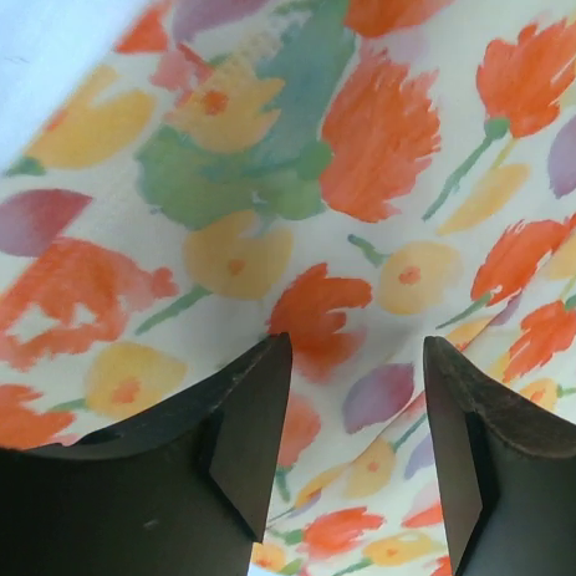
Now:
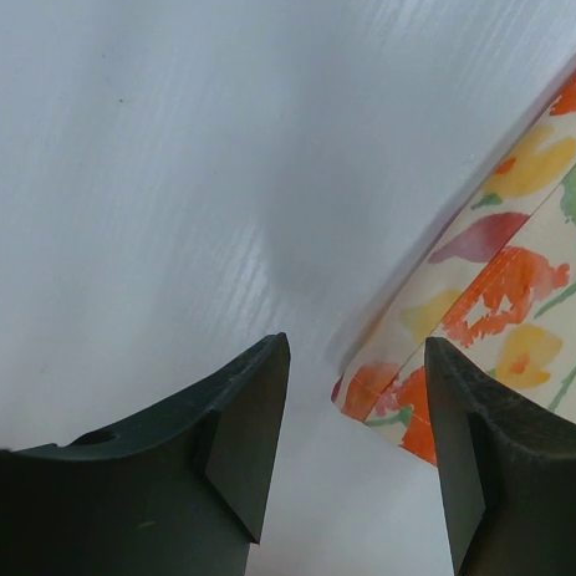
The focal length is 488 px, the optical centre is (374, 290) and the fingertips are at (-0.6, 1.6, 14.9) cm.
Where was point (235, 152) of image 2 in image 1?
out of view
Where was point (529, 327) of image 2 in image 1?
[131, 346]
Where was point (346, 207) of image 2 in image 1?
out of view
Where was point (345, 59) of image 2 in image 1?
out of view
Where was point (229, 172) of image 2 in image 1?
out of view
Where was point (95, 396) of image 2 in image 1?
out of view
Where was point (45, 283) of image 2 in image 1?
out of view
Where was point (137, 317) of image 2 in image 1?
out of view
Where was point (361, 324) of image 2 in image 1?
out of view
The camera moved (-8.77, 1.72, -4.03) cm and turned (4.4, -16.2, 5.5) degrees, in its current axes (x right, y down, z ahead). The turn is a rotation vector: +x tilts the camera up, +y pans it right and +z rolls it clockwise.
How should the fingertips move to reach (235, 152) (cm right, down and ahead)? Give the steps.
Match in image 1: out of view, so can't triangulate
Depth ≈ 16.8 cm
Right of the camera = (x − centre x) × depth / focal length = (235 − 374) × 16.8 / 488 = -4.8 cm
Down from the camera = (y − centre y) × depth / focal length = (152 − 290) × 16.8 / 488 = -4.8 cm
From the fingertips = (right, down, depth) − fingertips = (-4.8, -4.8, 16.8) − (-0.6, 1.6, 14.9) = (-4.2, -6.4, 1.9) cm
Between the fingers? no
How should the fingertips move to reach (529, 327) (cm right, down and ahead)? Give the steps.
Match in image 1: (131, 346)
Lens distortion: small
Without the rotation = (131, 346) rotated by (-4.4, 16.2, -5.5) degrees = (291, 393)
Disparity in x = 291 − 529 = -238 px
Pixels from centre = 291 − 374 = -83 px
Depth = (focal length × move right − pixels from centre × move ahead) / disparity = (488 × (-8.77) − (-83) × (-4.03)) / (-238) = (-4279.76 − 334.49) / (-238) = -4614.25 / (-238) = 19.4 cm
Right of the camera = (x − centre x) × depth / focal length = (529 − 374) × 19.4 / 488 = 6.2 cm
Down from the camera = (y − centre y) × depth / focal length = (327 − 290) × 19.4 / 488 = 1.5 cm
From the fingertips = (right, down, depth) − fingertips = (6.2, 1.5, 19.4) − (-0.6, 1.6, 14.9) = (6.8, -0.1, 4.5) cm
Between the fingers? no
